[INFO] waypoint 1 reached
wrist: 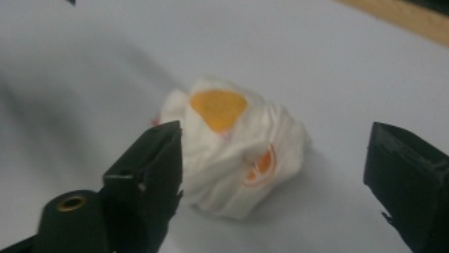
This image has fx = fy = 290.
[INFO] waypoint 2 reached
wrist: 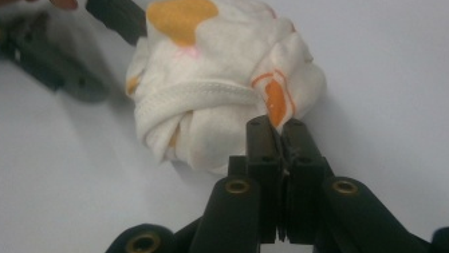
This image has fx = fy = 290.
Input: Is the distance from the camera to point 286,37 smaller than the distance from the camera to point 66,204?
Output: yes
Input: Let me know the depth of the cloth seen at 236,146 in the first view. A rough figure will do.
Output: around 15 cm
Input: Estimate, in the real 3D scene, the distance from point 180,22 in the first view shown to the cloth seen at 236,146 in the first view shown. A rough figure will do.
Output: around 23 cm
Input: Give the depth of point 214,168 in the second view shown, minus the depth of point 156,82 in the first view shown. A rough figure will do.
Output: -16 cm
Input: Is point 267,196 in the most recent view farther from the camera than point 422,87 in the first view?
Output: no
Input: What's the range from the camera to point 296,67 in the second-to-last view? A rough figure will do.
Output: around 27 cm
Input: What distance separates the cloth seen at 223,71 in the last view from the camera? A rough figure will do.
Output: around 10 cm
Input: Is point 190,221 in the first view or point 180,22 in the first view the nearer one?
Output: point 190,221 in the first view
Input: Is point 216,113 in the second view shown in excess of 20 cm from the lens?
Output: no
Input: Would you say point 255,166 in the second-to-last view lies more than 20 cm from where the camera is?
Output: no
